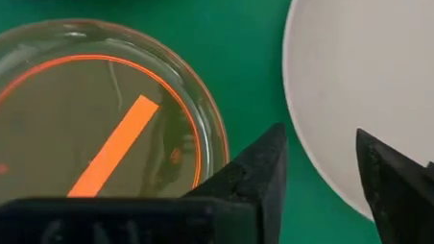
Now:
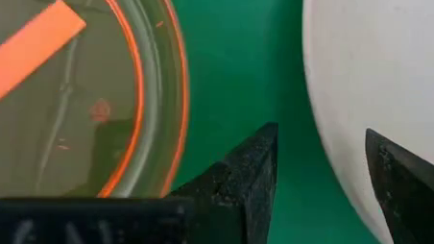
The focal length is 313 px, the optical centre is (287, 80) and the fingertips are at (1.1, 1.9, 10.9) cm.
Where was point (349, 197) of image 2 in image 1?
[343, 198]
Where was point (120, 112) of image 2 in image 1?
[188, 155]
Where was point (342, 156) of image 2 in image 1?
[324, 165]
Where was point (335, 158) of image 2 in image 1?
[320, 168]
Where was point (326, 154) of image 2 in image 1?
[313, 164]
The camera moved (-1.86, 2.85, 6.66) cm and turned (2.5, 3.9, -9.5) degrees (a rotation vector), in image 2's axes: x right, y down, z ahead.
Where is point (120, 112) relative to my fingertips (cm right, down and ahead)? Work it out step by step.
Match in image 1: (188, 155)
Lens distortion: small
With the camera's turn undone = (188, 155) rotated by (-2.5, -3.9, 9.5) degrees = (150, 152)
Disparity in y = 152 - 112 = 40 px
Pixels from centre = 152 - 80 = 72 px
Depth = (focal length × move down - pixels from centre × move ahead) / disparity = (313 × 2.85 - 72 × 6.66) / 40 = (892.05 - 479.52) / 40 = 412.53 / 40 = 10.3 cm
Right of the camera = (x - centre x) × depth / focal length = (120 - 287) × 10.3 / 313 = -5.5 cm
Down from the camera = (y - centre y) × depth / focal length = (112 - 80) × 10.3 / 313 = 1.1 cm
From the fingertips = (right, down, depth) - fingertips = (-5.5, 1.1, 10.3) - (1.1, 1.9, 10.9) = (-6.6, -0.8, -0.6) cm
Would closing now pinch that exact spot? no
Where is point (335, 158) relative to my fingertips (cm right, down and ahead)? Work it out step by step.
Match in image 1: (320, 168)
Lens distortion: small
With the camera's turn undone = (320, 168) rotated by (-2.5, -3.9, 9.5) degrees = (283, 185)
Disparity in x = 283 - 335 = -52 px
Pixels from centre = 283 - 287 = -4 px
Depth = (focal length × move right - pixels from centre × move ahead) / disparity = (313 × (-1.86) - (-4) × 6.66) / (-52) = (-582.18 - (-26.64)) / (-52) = -555.54 / (-52) = 10.7 cm
Right of the camera = (x - centre x) × depth / focal length = (335 - 287) × 10.7 / 313 = 1.6 cm
Down from the camera = (y - centre y) × depth / focal length = (158 - 80) × 10.7 / 313 = 2.7 cm
From the fingertips = (right, down, depth) - fingertips = (1.6, 2.7, 10.7) - (1.1, 1.9, 10.9) = (0.5, 0.8, -0.2) cm
Would closing now pinch that exact spot? yes
